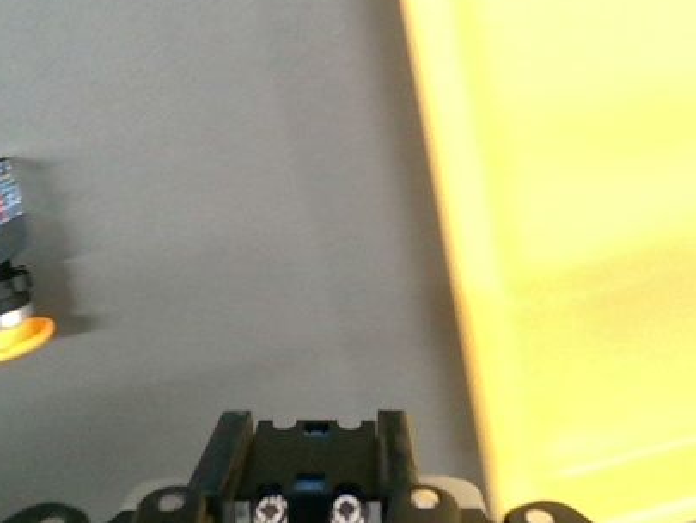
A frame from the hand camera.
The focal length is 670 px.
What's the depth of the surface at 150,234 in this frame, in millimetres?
291 millimetres
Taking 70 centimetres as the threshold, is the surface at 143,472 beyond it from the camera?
nope
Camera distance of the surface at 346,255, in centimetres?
30.4 centimetres
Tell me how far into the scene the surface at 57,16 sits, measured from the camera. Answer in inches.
10.2 inches
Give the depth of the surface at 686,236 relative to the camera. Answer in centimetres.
31.8 centimetres
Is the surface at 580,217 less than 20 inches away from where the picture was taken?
yep
